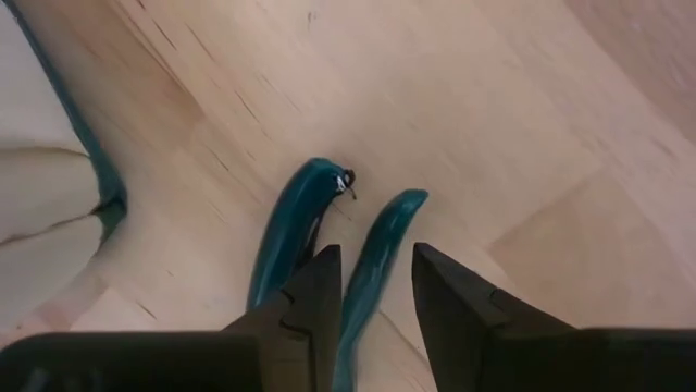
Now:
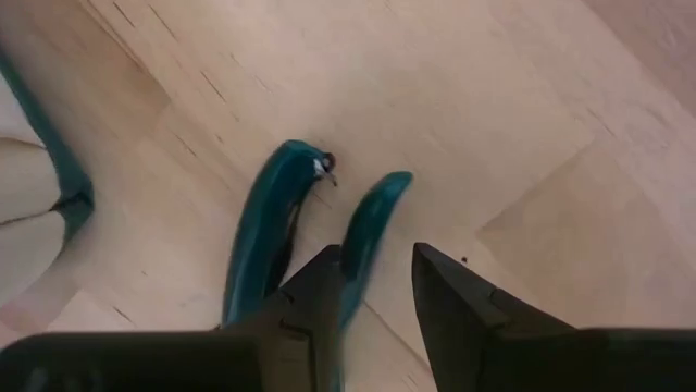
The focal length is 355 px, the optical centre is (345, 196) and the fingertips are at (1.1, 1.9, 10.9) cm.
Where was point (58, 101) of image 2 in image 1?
[98, 112]
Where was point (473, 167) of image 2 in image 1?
[486, 187]
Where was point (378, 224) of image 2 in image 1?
[394, 237]
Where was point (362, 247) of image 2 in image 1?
[379, 258]
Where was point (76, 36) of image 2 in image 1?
[120, 54]
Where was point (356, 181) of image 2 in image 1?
[375, 196]
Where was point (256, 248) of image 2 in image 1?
[280, 256]
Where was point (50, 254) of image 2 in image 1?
[87, 255]
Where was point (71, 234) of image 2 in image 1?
[106, 237]
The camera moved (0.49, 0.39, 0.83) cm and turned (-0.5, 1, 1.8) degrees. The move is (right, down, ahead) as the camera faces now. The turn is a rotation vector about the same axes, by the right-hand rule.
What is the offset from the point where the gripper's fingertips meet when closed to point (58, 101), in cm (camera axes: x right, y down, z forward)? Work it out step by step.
Same point in image 1: (98, 112)
Lens distortion: small
With the camera's turn undone = (98, 112) rotated by (0.5, -1, -1.8) degrees = (86, 116)
Disparity in x = 86 − 58 = 28 px
Pixels from centre = 86 − 345 = -259 px
Depth = (focal length × move right − pixels from centre × move ahead) / disparity = (355 × 0.49 − (-259) × 0.83) / 28 = (173.95 − (-214.97)) / 28 = 388.92 / 28 = 13.9 cm
Right of the camera ≈ -11.4 cm
Down from the camera ≈ -3.8 cm
From the fingertips = (right, down, depth) − fingertips = (-11.4, -3.8, 13.9) − (1.1, 1.9, 10.9) = (-12.5, -5.7, 3.0) cm
Between the fingers? no
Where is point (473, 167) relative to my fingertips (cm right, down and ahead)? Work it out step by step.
Same point in image 1: (486, 187)
Lens distortion: small
With the camera's turn undone = (486, 187) rotated by (0.5, -1, -1.8) degrees = (479, 180)
Disparity in y = 180 − 167 = 13 px
Pixels from centre = 180 − 196 = -16 px
Depth = (focal length × move down − pixels from centre × move ahead) / disparity = (355 × 0.39 − (-16) × 0.83) / 13 = (138.45 − (-13.28)) / 13 = 151.73 / 13 = 11.7 cm
Right of the camera = (x − centre x) × depth / focal length = (473 − 345) × 11.7 / 355 = 4.2 cm
Down from the camera = (y − centre y) × depth / focal length = (167 − 196) × 11.7 / 355 = -1.0 cm
From the fingertips = (right, down, depth) − fingertips = (4.2, -1.0, 11.7) − (1.1, 1.9, 10.9) = (3.1, -2.9, 0.8) cm
Between the fingers? no
